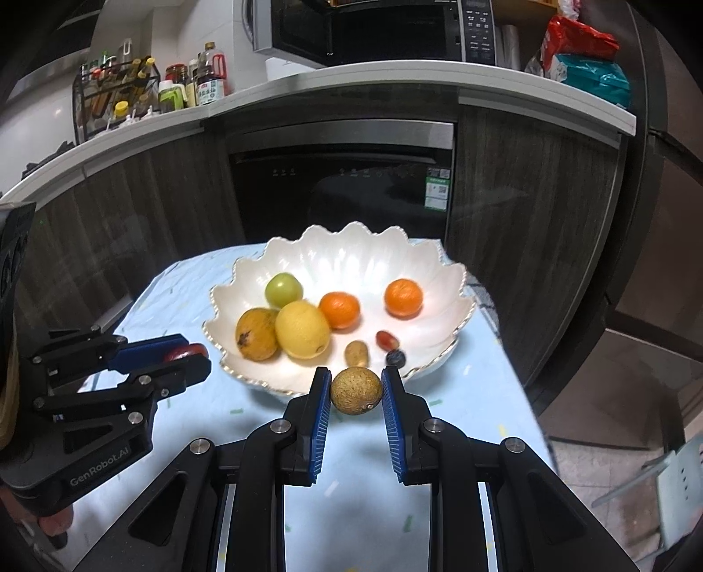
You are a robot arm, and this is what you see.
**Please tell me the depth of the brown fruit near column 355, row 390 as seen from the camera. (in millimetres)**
Close to 107 millimetres.

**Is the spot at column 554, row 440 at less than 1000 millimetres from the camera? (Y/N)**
Y

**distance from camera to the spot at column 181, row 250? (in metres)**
That's 0.623 metres.

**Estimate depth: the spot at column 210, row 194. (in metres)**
About 0.654 metres.

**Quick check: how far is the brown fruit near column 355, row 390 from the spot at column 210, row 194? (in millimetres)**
They're about 769 millimetres apart.

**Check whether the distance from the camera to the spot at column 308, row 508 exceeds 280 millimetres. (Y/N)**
N

